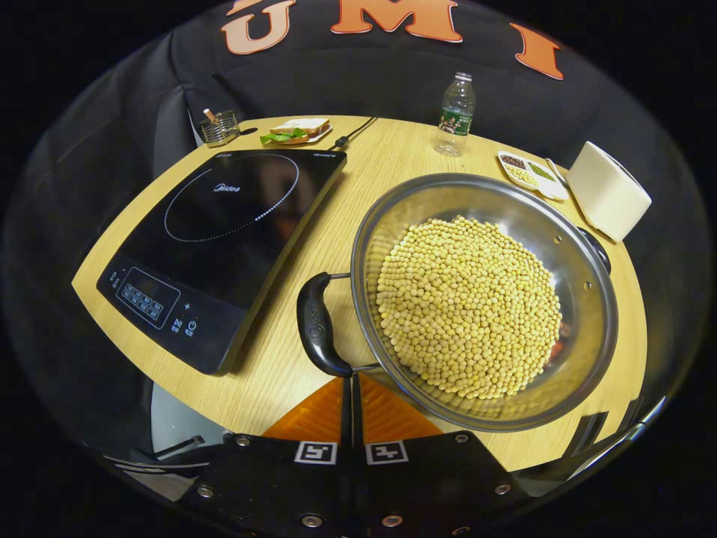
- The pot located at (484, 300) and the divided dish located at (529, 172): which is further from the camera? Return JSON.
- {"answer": "divided dish"}
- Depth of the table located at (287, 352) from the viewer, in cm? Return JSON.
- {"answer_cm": 19.6}
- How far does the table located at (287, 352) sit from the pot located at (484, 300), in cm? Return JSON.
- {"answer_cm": 19.3}
